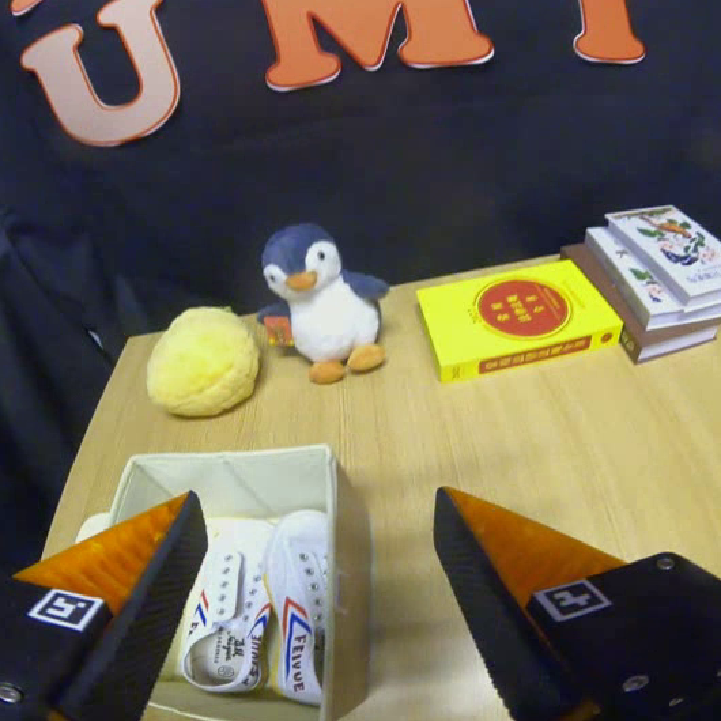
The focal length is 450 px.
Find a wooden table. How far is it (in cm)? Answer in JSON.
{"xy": [599, 452], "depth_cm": 39.4}
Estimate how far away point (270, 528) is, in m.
0.394
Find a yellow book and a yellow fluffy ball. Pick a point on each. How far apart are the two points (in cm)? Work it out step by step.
Yellow book: at (517, 320), depth ~ 54.8 cm
Yellow fluffy ball: at (202, 361), depth ~ 54.9 cm
Offset across the image ~ 41.5 cm
Depth offset = 54.9 - 54.8 = 0.1 cm
Total distance = sqrt(offset across the image**2 + depth offset**2) = sqrt(41.5**2 + 0.1**2) = 41.5 cm
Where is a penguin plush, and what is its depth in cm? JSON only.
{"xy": [323, 305], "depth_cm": 56.6}
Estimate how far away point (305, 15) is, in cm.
51.3
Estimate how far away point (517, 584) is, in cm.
8.1
